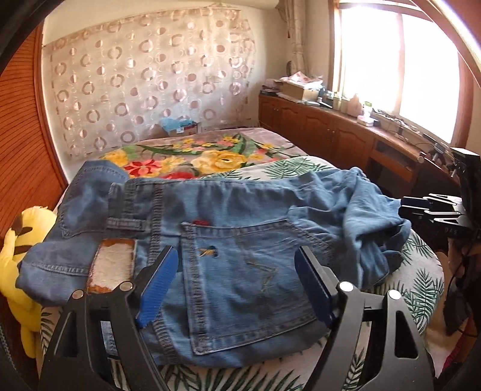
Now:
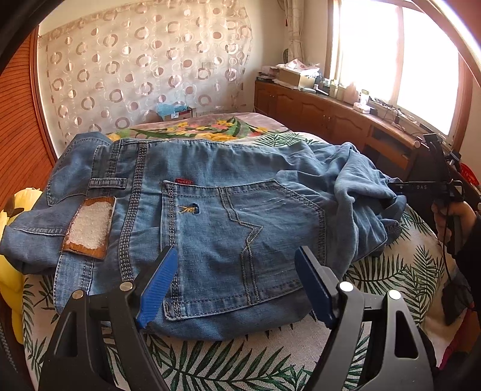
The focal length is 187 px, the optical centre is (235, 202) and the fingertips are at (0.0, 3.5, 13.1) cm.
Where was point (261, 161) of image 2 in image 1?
[273, 197]
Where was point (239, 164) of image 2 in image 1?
[253, 201]
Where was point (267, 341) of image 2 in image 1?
[280, 366]
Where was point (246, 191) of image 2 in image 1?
[261, 231]
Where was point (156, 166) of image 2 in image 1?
[174, 208]
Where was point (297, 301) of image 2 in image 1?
[307, 332]
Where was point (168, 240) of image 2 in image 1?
[192, 285]
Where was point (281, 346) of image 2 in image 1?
[292, 368]
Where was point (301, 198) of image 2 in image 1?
[312, 238]
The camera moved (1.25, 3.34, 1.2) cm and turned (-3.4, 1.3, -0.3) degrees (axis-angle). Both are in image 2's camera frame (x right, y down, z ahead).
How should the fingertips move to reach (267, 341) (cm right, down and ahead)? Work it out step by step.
Same point in image 1: (280, 366)
Lens distortion: too large to triangulate
Depth ≈ 11.5 cm
Right of the camera ≈ 2.4 cm
Down from the camera ≈ 10.9 cm
From the fingertips = (right, down, depth) − fingertips = (2.4, 10.9, 11.5) − (0.0, 3.5, 13.1) = (2.4, 7.4, -1.6) cm
Is that point where the fingertips would close? no
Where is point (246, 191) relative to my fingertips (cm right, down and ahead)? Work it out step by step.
Same point in image 1: (261, 231)
Lens distortion: small
Without the rotation = (261, 231) rotated by (3.4, -1.3, 0.3) degrees = (256, 220)
Shift in y = 220 − 191 = 29 px
Pixels from centre = 220 − 202 = 18 px
Depth = (focal length × move down − pixels from centre × move ahead) / shift = (187 × 3.34 − 18 × 1.2) / 29 = (624.58 − 21.6) / 29 = 602.98 / 29 = 20.8 cm
Right of the camera = (x − centre x) × depth / focal length = (246 − 235) × 20.8 / 187 = 1.2 cm
Down from the camera = (y − centre y) × depth / focal length = (191 − 202) × 20.8 / 187 = -1.2 cm
From the fingertips = (right, down, depth) − fingertips = (1.2, -1.2, 20.8) − (0.0, 3.5, 13.1) = (1.2, -4.7, 7.7) cm
Is that point where the fingertips would close? no
